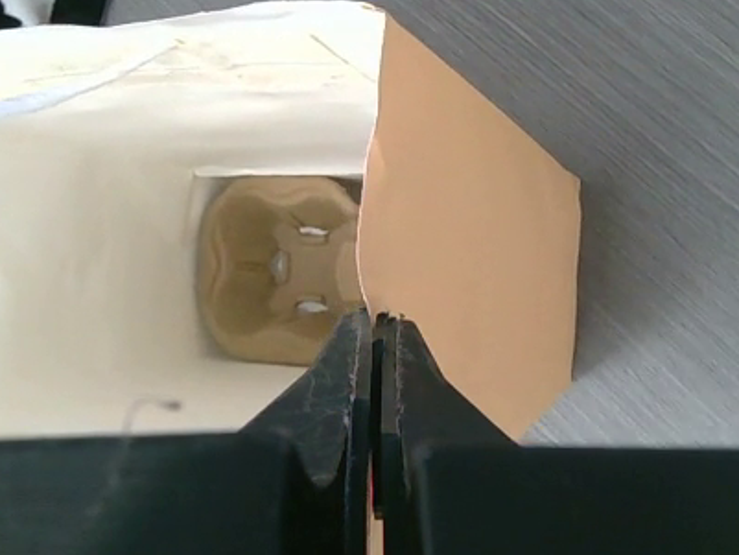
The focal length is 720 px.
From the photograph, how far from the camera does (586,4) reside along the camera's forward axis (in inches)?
14.92

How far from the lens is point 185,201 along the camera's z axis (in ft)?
1.206

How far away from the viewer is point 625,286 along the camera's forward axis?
377 mm

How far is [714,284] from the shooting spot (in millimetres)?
359

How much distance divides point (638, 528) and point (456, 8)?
41.3cm

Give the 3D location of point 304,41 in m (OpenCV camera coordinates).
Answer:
(-0.015, -0.056, 0.169)

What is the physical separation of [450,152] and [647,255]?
22.2 cm

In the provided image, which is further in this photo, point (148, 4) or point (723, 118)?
point (148, 4)

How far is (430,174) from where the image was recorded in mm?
177

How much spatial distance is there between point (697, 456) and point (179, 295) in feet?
1.171

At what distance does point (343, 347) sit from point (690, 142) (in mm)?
304

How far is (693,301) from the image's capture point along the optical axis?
36.3cm

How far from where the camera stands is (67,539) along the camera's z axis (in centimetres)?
3.3

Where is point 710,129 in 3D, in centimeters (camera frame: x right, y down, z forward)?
(17.4, -7.5, 35.7)

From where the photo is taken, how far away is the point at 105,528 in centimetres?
3.3

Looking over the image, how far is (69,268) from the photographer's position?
0.319 m

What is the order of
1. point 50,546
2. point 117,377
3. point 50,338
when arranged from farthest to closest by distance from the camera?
point 117,377, point 50,338, point 50,546

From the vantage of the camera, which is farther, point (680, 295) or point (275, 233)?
point (275, 233)

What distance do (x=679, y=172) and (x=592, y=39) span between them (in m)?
0.085

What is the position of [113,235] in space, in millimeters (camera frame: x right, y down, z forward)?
(-118, -20, 336)

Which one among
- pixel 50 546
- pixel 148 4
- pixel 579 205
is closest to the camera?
pixel 50 546

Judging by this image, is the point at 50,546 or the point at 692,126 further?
the point at 692,126

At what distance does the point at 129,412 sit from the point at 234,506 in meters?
0.325
